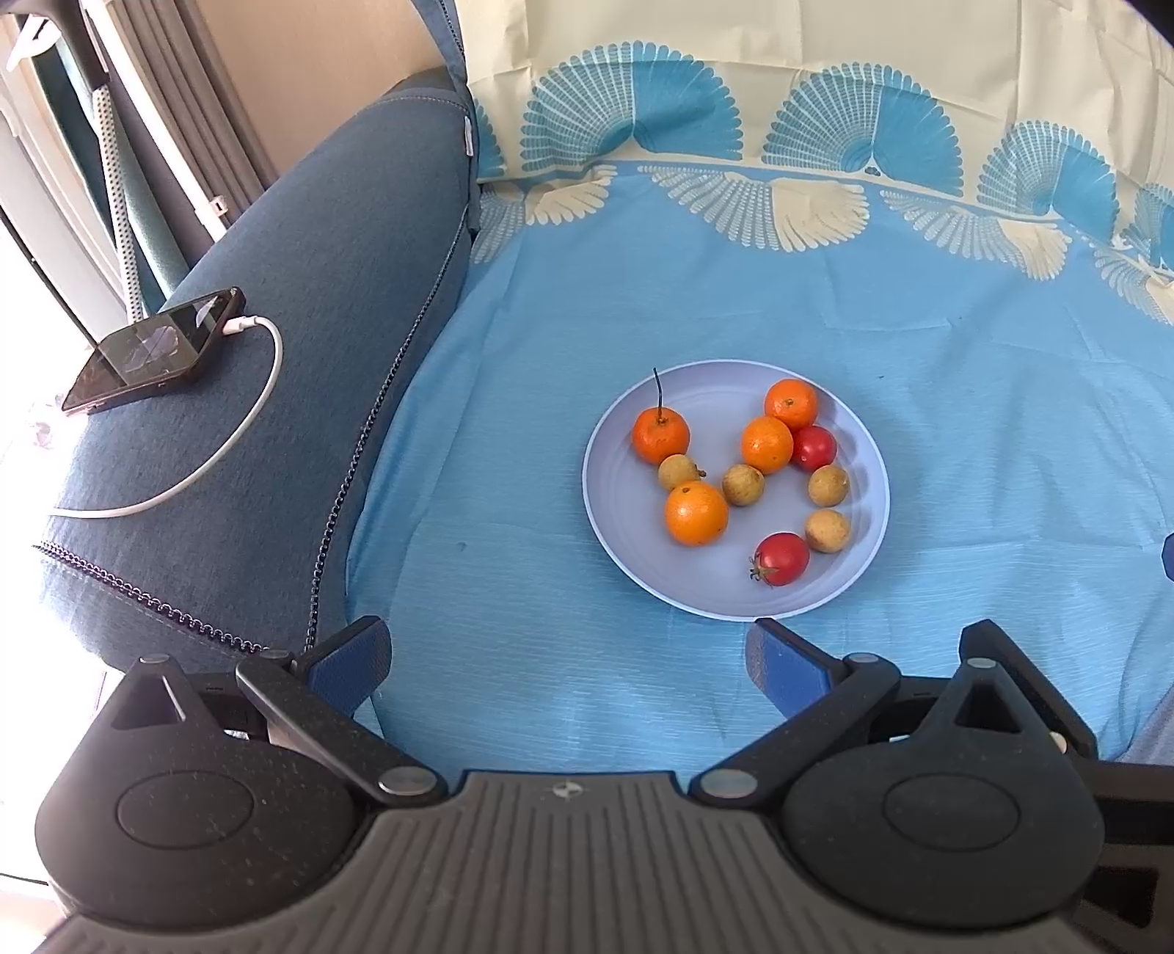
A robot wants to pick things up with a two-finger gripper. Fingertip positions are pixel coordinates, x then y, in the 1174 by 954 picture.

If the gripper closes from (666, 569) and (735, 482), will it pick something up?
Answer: No

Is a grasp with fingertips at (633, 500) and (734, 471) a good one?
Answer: No

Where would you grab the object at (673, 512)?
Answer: [[641, 534], [748, 513]]

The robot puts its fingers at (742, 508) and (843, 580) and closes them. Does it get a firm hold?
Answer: No

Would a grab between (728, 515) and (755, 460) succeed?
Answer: No

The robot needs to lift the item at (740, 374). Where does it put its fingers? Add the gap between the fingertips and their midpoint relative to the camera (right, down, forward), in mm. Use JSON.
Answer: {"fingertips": [[707, 480], [777, 494]], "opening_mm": 45, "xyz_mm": [105, -2, 327]}

